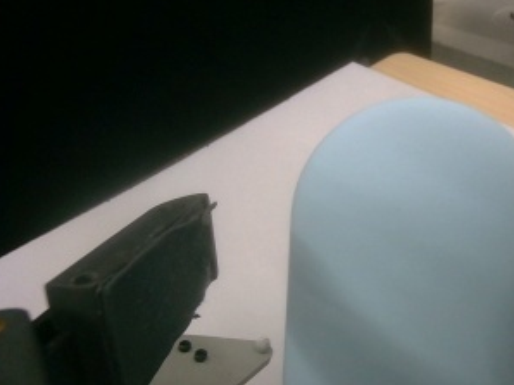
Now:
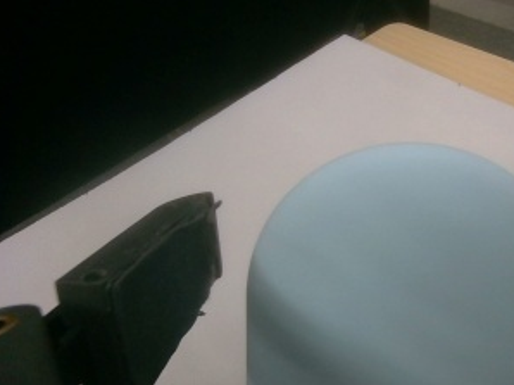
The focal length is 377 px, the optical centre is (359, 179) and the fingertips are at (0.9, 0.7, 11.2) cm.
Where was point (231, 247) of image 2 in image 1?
[229, 252]
